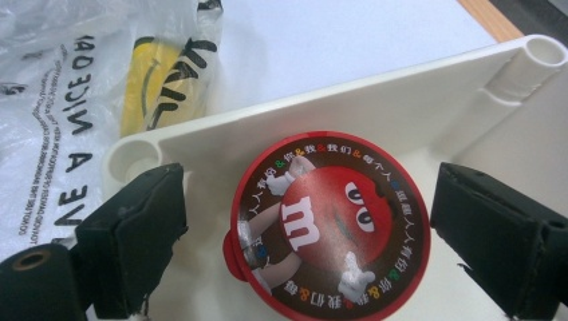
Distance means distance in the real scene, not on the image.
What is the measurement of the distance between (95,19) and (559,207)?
0.972 feet

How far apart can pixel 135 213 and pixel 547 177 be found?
0.180 metres

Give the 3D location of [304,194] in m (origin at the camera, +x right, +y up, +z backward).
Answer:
(0.007, -0.011, -0.094)

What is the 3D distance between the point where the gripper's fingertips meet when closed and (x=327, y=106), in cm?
2.9

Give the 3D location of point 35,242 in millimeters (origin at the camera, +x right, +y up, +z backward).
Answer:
(-132, -44, -154)

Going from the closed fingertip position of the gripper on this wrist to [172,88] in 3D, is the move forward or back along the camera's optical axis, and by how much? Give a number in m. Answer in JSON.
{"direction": "forward", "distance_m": 0.039}

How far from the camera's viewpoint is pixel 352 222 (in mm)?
90

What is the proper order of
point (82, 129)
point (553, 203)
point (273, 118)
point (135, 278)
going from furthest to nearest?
point (82, 129), point (553, 203), point (273, 118), point (135, 278)

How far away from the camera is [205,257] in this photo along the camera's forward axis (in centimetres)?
15.4

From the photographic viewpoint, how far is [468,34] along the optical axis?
9.81 inches

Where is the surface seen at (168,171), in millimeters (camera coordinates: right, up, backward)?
(-34, -3, -85)

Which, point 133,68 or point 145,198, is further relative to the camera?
point 133,68

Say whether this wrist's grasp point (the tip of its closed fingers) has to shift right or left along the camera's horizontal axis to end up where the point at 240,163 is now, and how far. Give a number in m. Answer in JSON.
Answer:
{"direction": "left", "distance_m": 0.027}

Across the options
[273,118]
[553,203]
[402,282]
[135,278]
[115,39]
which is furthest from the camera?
[115,39]

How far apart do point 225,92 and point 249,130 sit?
0.109 meters

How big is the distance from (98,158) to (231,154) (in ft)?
0.362

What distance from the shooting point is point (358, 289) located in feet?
0.272

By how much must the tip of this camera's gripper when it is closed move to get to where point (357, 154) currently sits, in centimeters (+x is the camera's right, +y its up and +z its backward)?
(1.7, 0.9, 1.0)

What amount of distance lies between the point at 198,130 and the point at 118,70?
0.471 feet

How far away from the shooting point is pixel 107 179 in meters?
0.090

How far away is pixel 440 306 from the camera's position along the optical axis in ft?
0.498

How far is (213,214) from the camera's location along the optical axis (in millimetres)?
157

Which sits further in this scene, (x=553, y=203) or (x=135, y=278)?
(x=553, y=203)

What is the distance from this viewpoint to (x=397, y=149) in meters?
0.175

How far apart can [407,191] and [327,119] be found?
0.044m

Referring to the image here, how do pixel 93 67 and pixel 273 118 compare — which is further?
pixel 93 67

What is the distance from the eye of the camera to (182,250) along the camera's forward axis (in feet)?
0.479
